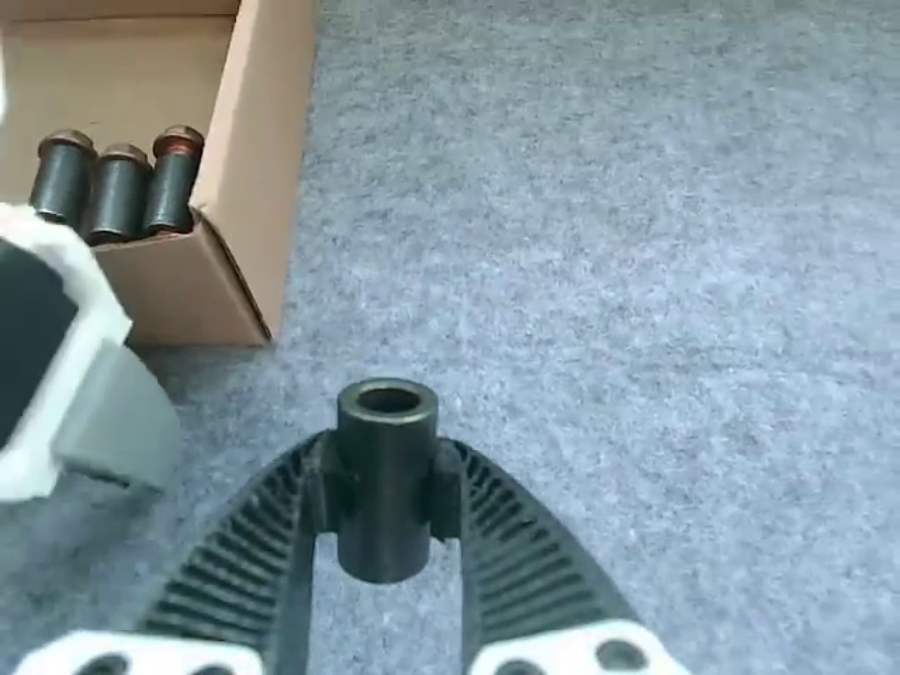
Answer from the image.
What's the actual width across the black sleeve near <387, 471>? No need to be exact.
2 centimetres
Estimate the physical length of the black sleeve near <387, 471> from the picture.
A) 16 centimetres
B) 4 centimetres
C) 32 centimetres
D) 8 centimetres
B) 4 centimetres
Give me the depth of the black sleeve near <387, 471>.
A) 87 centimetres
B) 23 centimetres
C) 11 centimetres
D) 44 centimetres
C) 11 centimetres
